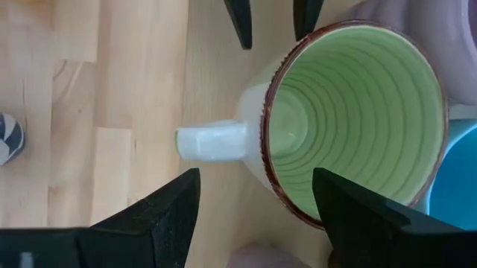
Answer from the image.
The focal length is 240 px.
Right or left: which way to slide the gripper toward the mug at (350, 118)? Looks like right.
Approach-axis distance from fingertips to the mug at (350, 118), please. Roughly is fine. 5 cm in the pointing direction.
